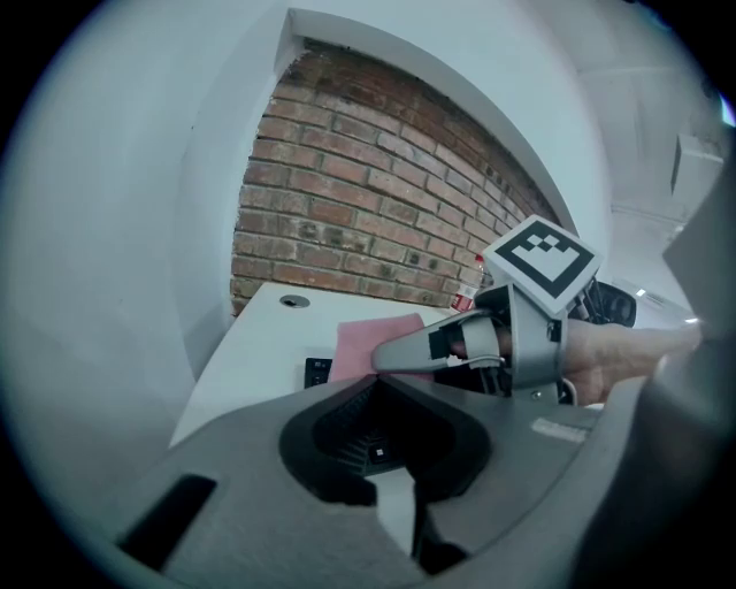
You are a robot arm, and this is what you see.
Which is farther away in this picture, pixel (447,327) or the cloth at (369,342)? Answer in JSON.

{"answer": "cloth at (369,342)"}

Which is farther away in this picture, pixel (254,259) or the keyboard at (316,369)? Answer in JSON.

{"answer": "pixel (254,259)"}

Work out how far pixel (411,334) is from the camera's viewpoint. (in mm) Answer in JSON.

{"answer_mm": 130}

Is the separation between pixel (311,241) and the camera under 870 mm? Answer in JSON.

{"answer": true}

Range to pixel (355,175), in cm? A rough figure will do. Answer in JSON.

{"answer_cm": 40}

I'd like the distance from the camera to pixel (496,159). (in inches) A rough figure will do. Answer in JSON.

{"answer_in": 19}

